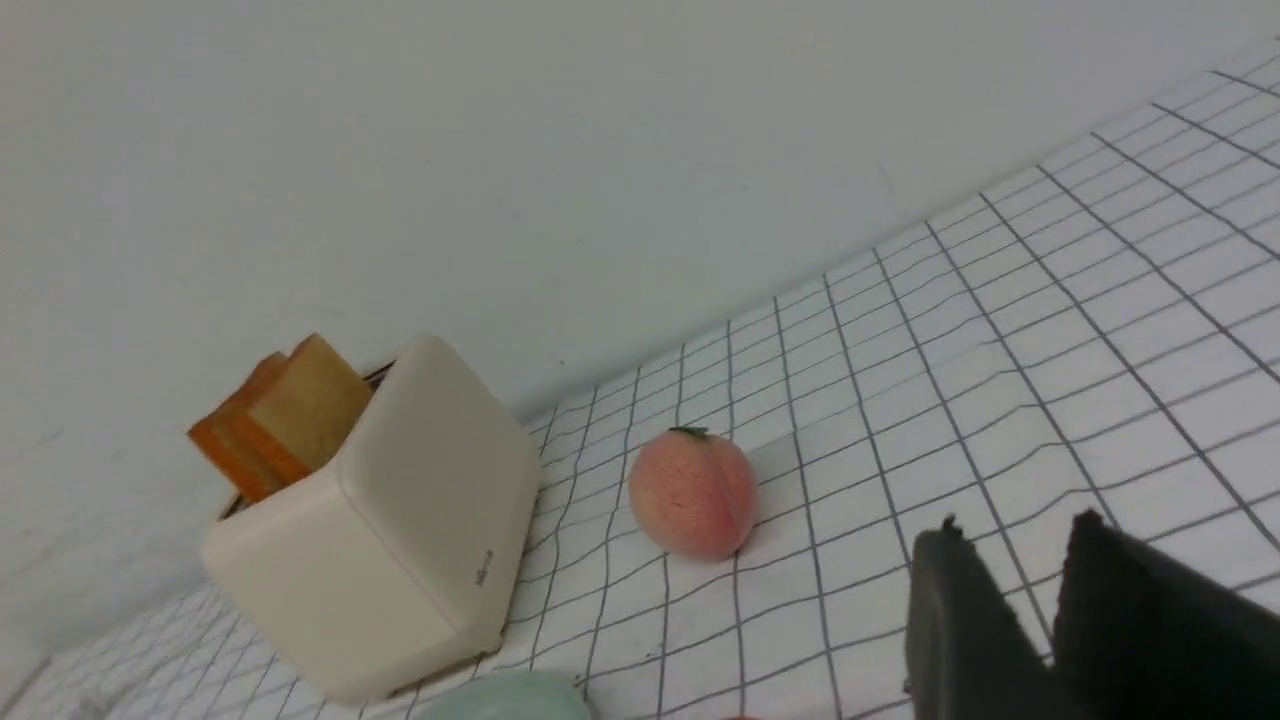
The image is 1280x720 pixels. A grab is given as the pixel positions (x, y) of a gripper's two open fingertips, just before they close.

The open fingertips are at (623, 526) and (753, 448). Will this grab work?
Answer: Yes

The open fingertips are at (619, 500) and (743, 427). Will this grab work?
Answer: No

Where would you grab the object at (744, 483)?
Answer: [[641, 538], [746, 439]]

